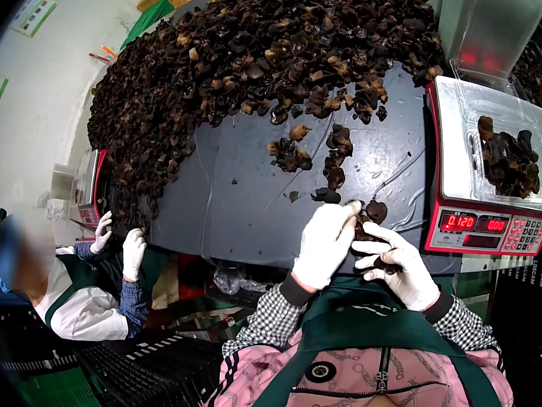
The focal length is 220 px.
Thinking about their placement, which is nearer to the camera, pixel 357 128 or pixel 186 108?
pixel 357 128

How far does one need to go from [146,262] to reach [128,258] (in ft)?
0.745

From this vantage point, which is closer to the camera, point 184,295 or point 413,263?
point 413,263

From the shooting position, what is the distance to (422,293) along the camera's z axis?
0.827 ft

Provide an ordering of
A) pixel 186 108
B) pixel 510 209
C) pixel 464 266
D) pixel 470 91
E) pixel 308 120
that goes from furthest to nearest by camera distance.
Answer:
pixel 186 108, pixel 308 120, pixel 464 266, pixel 470 91, pixel 510 209

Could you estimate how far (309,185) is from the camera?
439mm

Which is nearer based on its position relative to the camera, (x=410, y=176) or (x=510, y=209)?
(x=510, y=209)

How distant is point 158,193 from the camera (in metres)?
0.602

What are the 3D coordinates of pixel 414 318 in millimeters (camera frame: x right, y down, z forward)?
(185, 157, 223)

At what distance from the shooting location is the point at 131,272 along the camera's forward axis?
57.7 centimetres

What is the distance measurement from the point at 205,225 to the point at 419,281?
0.464 meters

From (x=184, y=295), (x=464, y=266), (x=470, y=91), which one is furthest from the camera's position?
(x=184, y=295)

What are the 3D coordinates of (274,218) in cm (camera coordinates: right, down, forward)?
(0.8, 3.1, 46.2)

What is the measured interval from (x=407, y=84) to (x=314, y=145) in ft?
0.853

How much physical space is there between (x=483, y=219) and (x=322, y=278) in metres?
0.296

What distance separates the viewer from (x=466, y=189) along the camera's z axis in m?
0.233

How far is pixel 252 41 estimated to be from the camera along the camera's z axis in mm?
453

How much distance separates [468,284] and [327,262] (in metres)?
1.114

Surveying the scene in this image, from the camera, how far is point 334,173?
0.400 metres

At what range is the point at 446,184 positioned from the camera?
0.820 ft

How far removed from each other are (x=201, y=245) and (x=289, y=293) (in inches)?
11.08

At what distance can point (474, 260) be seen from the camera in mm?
288

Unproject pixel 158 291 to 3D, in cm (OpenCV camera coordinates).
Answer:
(-51.8, 38.6, 85.9)
